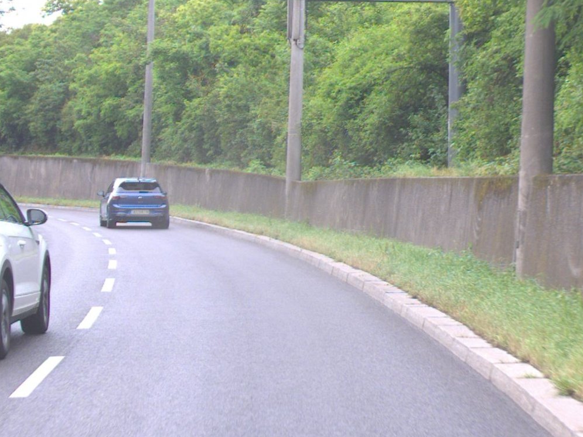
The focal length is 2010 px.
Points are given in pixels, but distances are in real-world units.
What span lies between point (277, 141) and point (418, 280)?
4267 cm

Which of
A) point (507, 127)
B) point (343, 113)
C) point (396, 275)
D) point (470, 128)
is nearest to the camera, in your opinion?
point (396, 275)

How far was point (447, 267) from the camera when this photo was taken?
24829mm

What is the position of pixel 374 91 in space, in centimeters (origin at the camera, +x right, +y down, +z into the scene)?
(184, -281, 4462)

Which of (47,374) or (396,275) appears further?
(396,275)

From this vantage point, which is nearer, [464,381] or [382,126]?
[464,381]

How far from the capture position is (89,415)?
12747 mm

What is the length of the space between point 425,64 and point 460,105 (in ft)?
7.96

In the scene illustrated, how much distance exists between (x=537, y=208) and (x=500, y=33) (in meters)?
19.1

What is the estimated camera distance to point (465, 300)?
19865 mm

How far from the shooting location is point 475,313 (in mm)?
18751

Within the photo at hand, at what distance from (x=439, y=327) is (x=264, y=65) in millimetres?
54675

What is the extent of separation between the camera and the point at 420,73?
42.4m

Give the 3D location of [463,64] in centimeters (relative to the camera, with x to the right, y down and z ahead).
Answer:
(361, -321, 4211)

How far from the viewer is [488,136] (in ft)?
119

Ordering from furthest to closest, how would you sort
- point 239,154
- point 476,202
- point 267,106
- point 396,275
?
point 239,154 > point 267,106 > point 476,202 > point 396,275

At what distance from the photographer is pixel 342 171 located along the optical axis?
1920 inches

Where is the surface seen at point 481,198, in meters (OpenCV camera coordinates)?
(2.64, -0.27, 27.86)

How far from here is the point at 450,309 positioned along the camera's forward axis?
20385mm

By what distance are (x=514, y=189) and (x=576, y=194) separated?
409 centimetres

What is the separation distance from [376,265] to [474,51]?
29.5ft

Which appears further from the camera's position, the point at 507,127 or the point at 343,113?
the point at 343,113

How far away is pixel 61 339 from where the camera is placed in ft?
60.7
